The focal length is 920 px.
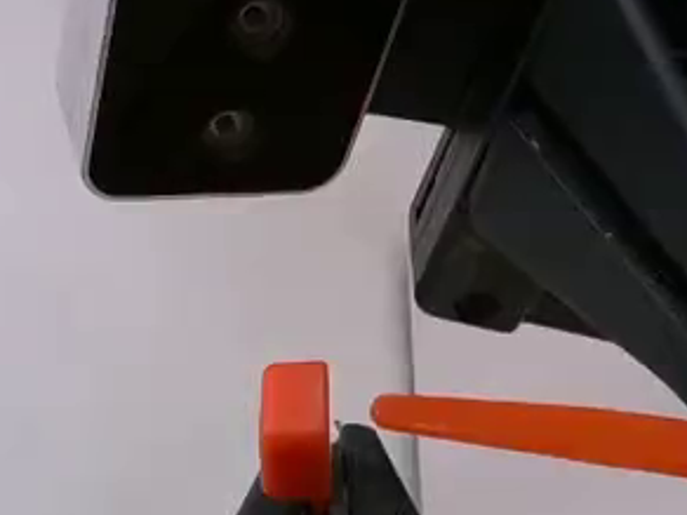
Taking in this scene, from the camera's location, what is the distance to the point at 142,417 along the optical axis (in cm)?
63.7

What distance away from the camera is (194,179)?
0.136 m

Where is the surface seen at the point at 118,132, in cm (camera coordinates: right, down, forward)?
(-3.1, -1.7, 12.5)

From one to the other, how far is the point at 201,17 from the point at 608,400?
26.53 inches

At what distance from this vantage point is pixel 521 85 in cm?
13.0

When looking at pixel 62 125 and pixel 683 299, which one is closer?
pixel 683 299

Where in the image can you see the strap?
(610, 440)

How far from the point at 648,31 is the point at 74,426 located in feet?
1.755

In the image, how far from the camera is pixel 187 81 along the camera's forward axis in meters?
0.124

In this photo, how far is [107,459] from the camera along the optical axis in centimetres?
59.1

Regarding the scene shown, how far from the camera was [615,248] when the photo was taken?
4.43 inches

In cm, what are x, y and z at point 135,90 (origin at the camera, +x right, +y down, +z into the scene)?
(-2.8, -2.3, 12.2)

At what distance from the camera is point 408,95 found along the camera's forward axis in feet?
0.517

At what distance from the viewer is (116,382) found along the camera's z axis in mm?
635

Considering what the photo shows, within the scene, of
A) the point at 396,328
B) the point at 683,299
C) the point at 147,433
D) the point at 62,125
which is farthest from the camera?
the point at 396,328

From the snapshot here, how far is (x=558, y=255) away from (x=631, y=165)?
0.057 ft

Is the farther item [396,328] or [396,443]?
[396,328]

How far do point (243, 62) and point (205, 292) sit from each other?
0.658 m
